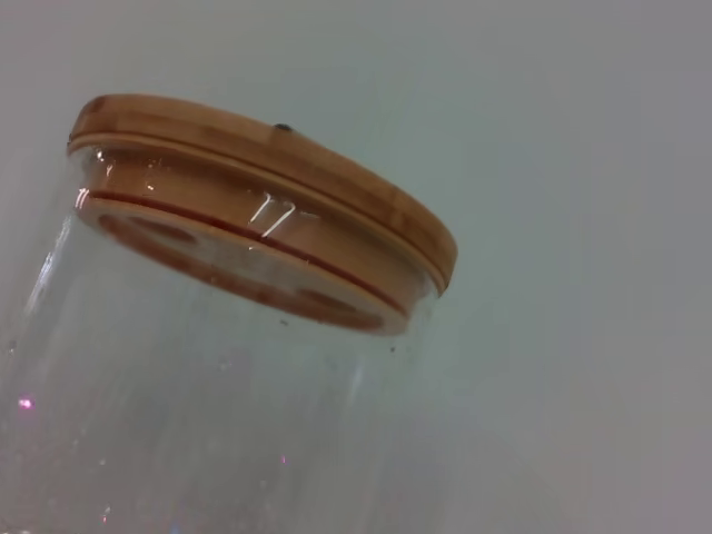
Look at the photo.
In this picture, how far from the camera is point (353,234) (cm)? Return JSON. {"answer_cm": 20.7}
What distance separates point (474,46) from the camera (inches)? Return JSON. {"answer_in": 16.5}
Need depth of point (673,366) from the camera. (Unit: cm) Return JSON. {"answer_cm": 34.4}
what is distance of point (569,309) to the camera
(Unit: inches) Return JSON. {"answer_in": 14.3}
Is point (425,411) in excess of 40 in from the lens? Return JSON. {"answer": false}
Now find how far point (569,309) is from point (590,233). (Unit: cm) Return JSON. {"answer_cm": 4.5}
